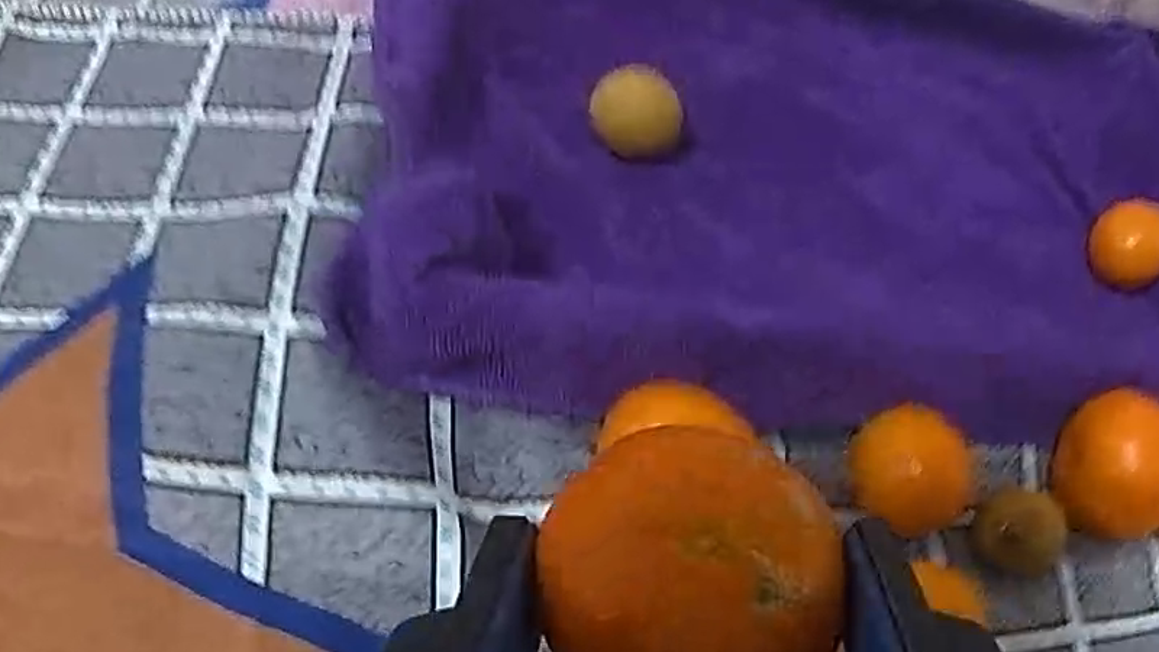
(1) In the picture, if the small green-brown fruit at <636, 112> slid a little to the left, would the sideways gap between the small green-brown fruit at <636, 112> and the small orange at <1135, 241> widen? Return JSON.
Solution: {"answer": "yes"}
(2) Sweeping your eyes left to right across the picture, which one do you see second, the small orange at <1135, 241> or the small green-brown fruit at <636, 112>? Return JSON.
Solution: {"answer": "the small orange"}
